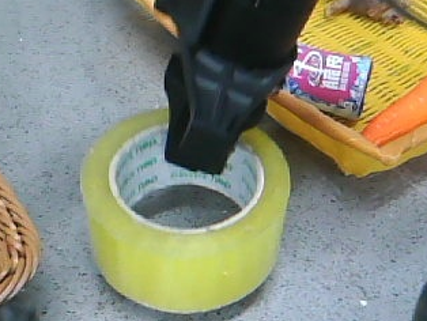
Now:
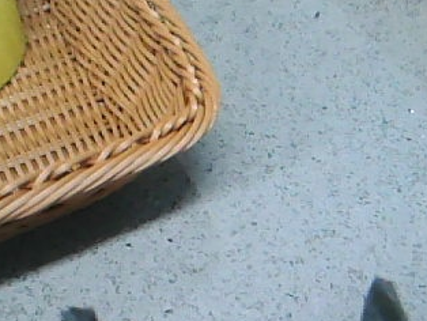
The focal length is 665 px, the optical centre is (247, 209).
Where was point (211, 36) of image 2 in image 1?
[46, 188]
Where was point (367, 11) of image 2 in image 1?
hidden
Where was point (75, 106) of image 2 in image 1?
out of view
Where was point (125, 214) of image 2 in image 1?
out of view
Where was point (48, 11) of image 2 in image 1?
out of view
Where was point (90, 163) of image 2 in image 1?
out of view
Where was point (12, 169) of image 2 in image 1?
out of view
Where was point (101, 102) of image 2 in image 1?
out of view
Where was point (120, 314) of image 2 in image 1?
out of view
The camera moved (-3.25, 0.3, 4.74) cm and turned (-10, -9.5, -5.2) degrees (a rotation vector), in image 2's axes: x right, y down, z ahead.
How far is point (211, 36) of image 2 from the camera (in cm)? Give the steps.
In image 1: (46, 188)
Lens distortion: small
Corrected for the turn = (46, 188) rotated by (10, 9.5, 5.2) degrees = (166, 60)
Shift in x = 166 - 211 = -45 px
Pixels from centre = 166 - 247 = -81 px
Depth = (focal length * move right - pixels from centre * move ahead) / shift = (665 * (-3.25) - (-81) * 4.74) / (-45) = (-2161.25 - (-383.94)) / (-45) = -1777.31 / (-45) = 39.5 cm
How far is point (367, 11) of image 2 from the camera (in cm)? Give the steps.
In image 1: hidden, so can't triangulate
Depth by eye ~ 42.0 cm
